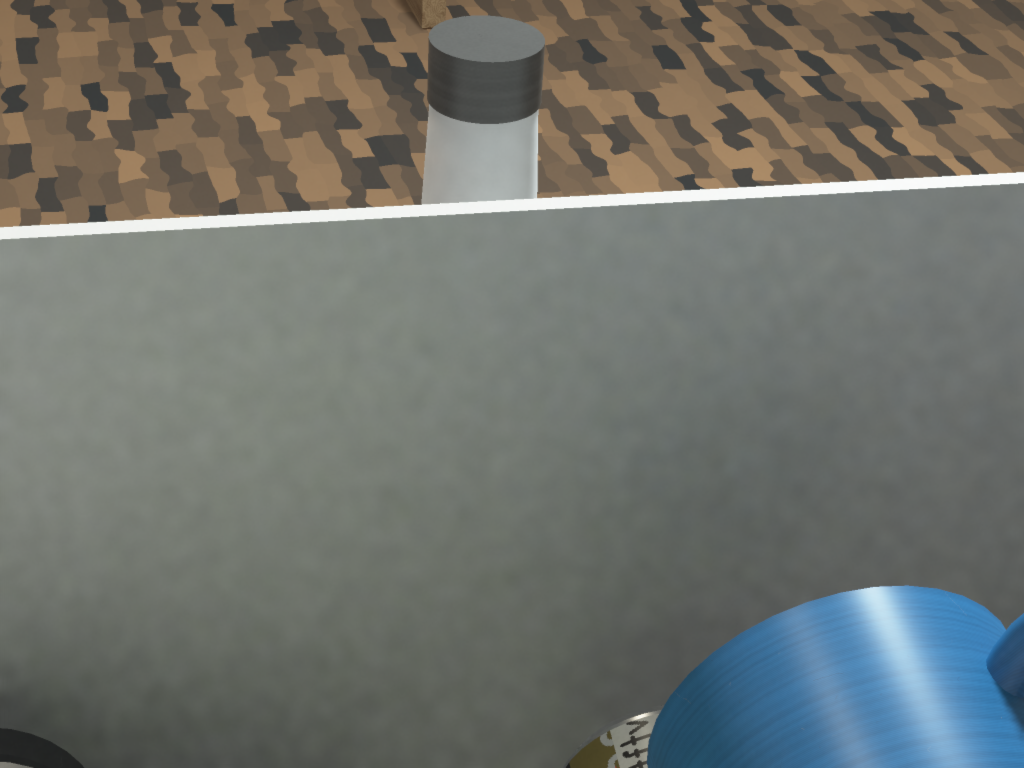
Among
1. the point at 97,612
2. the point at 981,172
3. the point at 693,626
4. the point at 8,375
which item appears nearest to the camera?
the point at 8,375

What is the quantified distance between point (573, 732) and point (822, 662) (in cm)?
16.5

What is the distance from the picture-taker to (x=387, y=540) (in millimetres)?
456

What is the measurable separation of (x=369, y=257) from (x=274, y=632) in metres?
0.112

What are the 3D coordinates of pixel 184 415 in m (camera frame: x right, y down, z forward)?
(-0.077, 0.007, 0.423)

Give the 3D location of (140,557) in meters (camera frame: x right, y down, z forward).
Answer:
(-0.091, 0.043, 0.443)

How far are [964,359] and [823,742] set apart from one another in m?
0.151

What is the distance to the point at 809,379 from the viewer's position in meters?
0.455

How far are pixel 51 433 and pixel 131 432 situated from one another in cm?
1.8

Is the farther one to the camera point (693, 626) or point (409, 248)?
point (693, 626)

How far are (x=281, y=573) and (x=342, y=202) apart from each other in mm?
1716

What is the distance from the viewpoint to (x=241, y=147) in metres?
2.251

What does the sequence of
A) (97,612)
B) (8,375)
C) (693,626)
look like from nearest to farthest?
(8,375) < (97,612) < (693,626)

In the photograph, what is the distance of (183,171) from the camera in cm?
219.0

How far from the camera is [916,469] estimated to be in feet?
1.575

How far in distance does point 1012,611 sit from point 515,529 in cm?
15.6

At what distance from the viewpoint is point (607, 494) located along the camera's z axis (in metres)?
0.463

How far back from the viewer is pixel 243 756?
488 mm

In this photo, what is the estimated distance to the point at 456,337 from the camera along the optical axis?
426 mm

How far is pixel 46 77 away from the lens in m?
2.390

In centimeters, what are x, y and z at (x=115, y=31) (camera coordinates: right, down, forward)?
(-55.5, -49.3, 252.6)

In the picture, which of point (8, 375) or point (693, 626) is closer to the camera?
point (8, 375)
